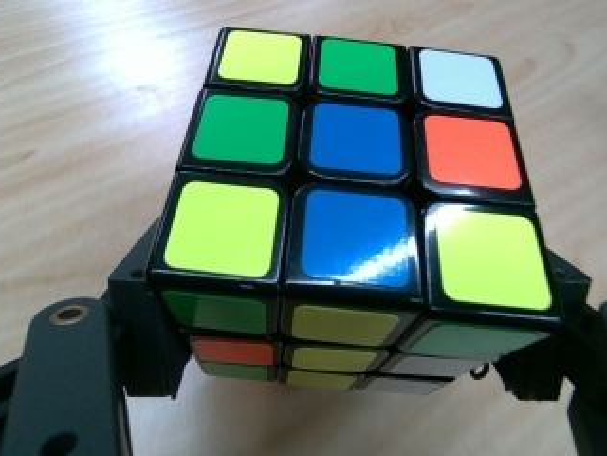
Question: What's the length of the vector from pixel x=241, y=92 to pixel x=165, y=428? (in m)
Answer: Approx. 0.097 meters.

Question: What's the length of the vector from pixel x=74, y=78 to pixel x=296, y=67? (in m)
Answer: Approx. 0.160 meters.

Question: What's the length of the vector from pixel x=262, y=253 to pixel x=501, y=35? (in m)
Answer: Approx. 0.247 meters.

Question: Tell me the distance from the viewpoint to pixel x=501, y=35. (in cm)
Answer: Approx. 24.4 centimeters.

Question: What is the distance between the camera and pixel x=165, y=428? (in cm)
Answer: Approx. 11.8 centimeters.

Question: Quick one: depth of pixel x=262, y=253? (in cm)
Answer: Approx. 6.3 centimeters.

